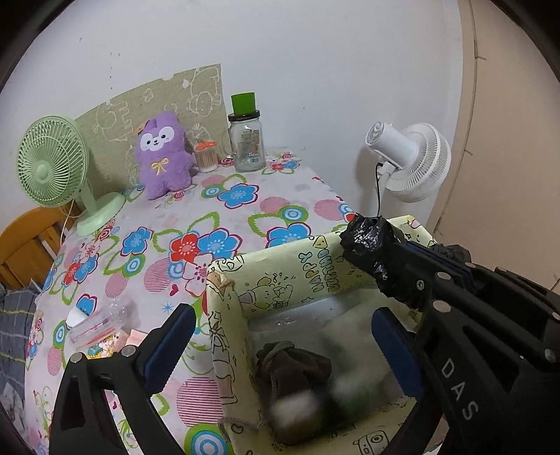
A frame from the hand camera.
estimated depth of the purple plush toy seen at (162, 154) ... 40.9 centimetres
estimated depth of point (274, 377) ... 13.3 centimetres
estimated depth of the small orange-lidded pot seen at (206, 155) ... 49.0 centimetres
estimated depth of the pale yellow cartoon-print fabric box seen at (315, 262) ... 17.9 centimetres
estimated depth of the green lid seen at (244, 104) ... 38.8 centimetres
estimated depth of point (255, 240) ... 31.9 centimetres
